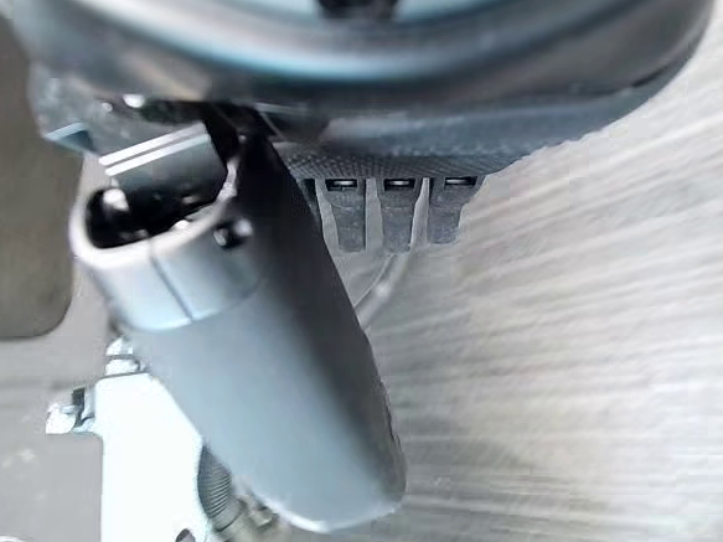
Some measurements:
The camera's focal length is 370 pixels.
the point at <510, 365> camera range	621 millimeters.
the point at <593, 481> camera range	523 millimeters.
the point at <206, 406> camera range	66 millimeters.
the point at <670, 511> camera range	462 millimeters.
